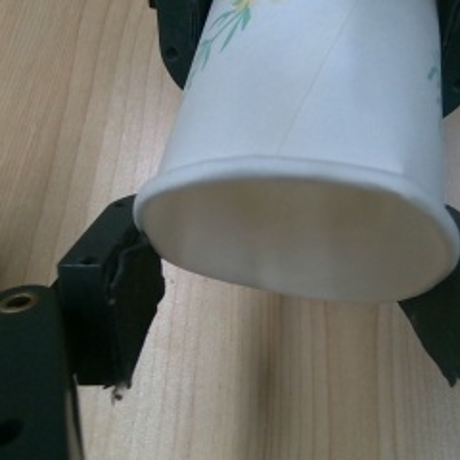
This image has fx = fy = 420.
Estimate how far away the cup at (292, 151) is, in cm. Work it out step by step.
Physical span: about 4.6 cm
Edge pixels: (165, 151), (441, 151)
Span in pixels = 441 - 165 = 276 px
Depth = focal length * physical span / span in pixels = 420 * 4.6 / 276 = 7.0 cm
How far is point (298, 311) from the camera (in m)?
0.162
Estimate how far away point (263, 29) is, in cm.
6.9
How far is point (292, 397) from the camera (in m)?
0.151
